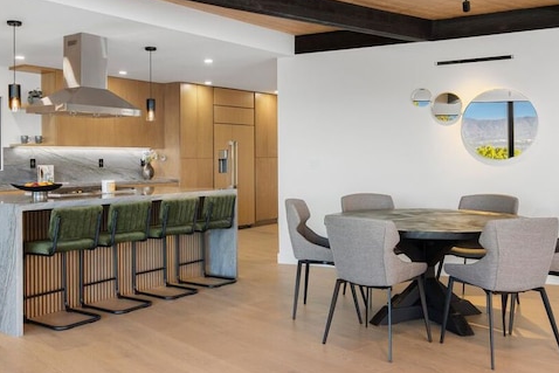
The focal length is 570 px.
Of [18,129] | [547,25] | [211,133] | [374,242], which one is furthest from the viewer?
[211,133]

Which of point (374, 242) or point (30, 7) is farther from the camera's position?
point (30, 7)

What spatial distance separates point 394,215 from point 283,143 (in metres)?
2.64

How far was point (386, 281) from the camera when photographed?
3.73 meters

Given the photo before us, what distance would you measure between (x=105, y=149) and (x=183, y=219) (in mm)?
3560

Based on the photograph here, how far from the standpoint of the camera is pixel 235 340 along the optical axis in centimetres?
402

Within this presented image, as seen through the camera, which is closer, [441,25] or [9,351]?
[9,351]

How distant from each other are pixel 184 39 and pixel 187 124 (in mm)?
3366

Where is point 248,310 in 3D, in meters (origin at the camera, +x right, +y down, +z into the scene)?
(-0.26, 1.03, 4.80)

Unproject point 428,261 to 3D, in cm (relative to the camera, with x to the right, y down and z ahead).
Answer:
(114, 57, 449)

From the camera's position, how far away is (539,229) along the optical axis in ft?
11.9

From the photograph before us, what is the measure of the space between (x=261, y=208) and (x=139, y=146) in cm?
265

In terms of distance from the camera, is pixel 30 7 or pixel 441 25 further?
pixel 441 25

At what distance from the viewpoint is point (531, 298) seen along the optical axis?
208 inches

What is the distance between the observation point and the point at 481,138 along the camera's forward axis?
612 cm

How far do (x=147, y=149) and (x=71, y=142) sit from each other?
163cm

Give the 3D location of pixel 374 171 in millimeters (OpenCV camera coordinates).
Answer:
(1087, -177, 6606)

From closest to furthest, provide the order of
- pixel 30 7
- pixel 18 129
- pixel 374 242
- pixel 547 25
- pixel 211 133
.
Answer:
1. pixel 374 242
2. pixel 30 7
3. pixel 547 25
4. pixel 18 129
5. pixel 211 133

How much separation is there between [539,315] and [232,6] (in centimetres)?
353

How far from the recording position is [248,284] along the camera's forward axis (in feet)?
18.9

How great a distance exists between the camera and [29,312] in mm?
4535

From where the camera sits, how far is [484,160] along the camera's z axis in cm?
611

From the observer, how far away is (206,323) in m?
4.44
